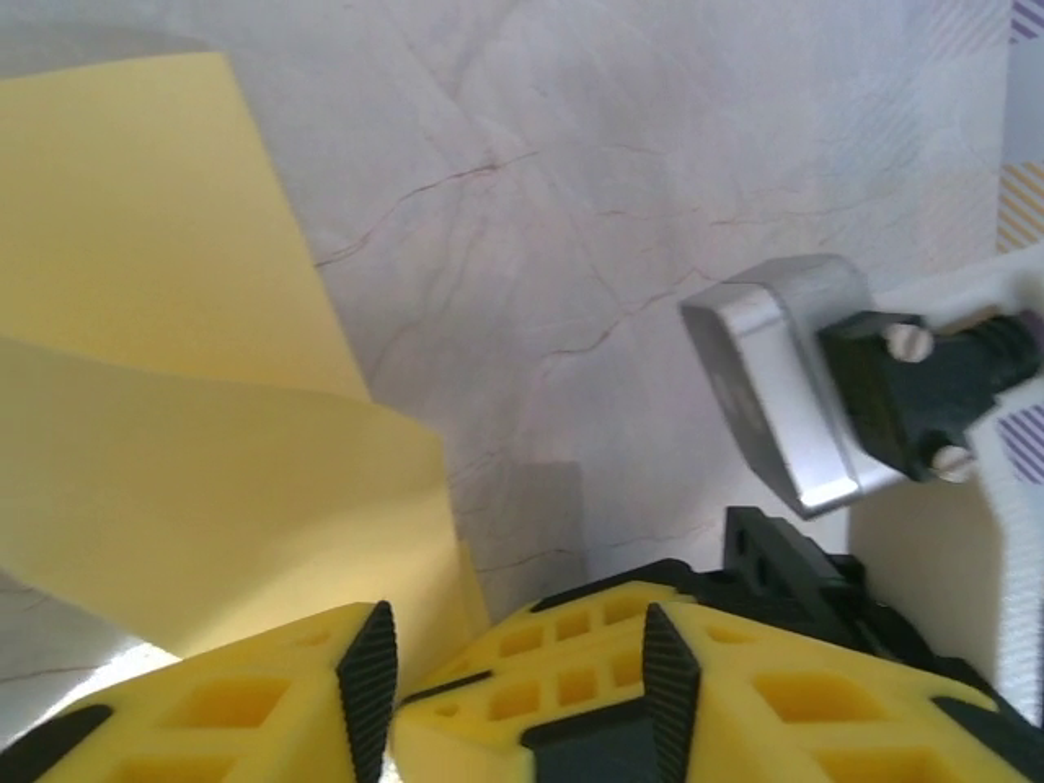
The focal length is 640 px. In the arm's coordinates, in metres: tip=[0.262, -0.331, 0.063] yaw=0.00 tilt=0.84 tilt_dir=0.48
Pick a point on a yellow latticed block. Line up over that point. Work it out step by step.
Yellow latticed block: at (539, 653)
Spot straight below the gripper: (354, 559)
Gap right in the image ≈ 0.028 m
Gap up in the image ≈ -0.022 m
Image right, in the arm's axes = (cos(yaw), sin(yaw)) = (cos(0.00), sin(0.00)) = (1.000, 0.000)
Image up, in the arm's axes = (-sin(yaw), cos(yaw)) = (0.000, 1.000)
Move = gap right × image right + gap up × image up = 0.028 × (1.000, 0.000) + (-0.022) × (0.000, 1.000) = (0.028, -0.022) m
Goal = tip + move = (0.262, -0.331) + (0.028, -0.022) = (0.290, -0.353) m
Distance to move = √(0.028² + (-0.022)²) = 0.036 m
Lined up before moving (within 0.02 m)? 0.036 ≥ 0.02, so no
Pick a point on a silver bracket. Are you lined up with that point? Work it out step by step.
Silver bracket: at (775, 384)
Spot straight below the gripper: (354, 559)
Gap right in the image ≈ 0.040 m
Gap up in the image ≈ 0.035 m
Image right, in the arm's axes = (cos(yaw), sin(yaw)) = (cos(0.00), sin(0.00)) = (1.000, 0.000)
Image up, in the arm's axes = (-sin(yaw), cos(yaw)) = (0.000, 1.000)
Move = gap right × image right + gap up × image up = 0.040 × (1.000, 0.000) + 0.035 × (0.000, 1.000) = (0.040, 0.035) m
Goal = tip + move = (0.262, -0.331) + (0.040, 0.035) = (0.302, -0.296) m
Distance to move = √(0.040² + 0.035²) = 0.053 m
Lined up (within 0.02 m)? 0.053 ≥ 0.02, so no
